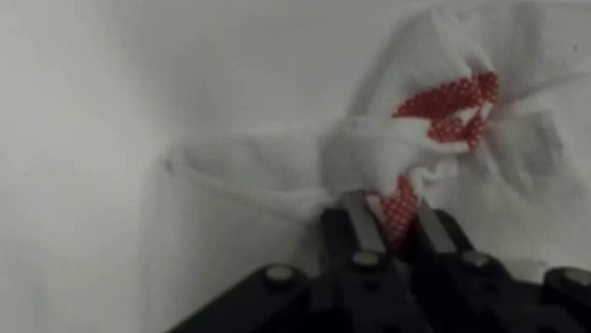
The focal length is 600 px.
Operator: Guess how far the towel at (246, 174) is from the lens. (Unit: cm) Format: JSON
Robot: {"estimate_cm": 18.3}
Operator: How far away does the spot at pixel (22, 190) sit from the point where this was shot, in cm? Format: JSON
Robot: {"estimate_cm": 18.4}
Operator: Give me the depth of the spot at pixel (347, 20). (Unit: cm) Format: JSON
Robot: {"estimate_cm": 17.1}
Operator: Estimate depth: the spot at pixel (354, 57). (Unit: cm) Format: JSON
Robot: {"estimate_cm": 17.4}
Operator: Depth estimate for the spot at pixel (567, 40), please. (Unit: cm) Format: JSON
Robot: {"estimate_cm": 16.9}
